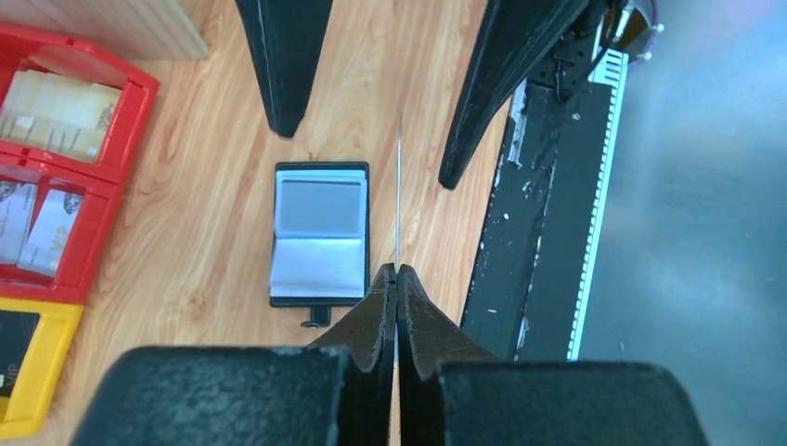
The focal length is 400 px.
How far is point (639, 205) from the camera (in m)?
0.460
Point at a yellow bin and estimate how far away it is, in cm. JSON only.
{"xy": [31, 375], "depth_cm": 35.9}
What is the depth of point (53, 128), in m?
0.430
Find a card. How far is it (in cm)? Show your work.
Location: (42, 250)
Endpoints: (35, 271), (64, 191)
Size in the image = √((64 − 35)² + (271 − 191)²) = 85 px
True size ≈ 8.7 cm
Depth = focal length × true size / size in the image = 400 × 8.7 / 85 = 40.9 cm
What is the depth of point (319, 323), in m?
0.411
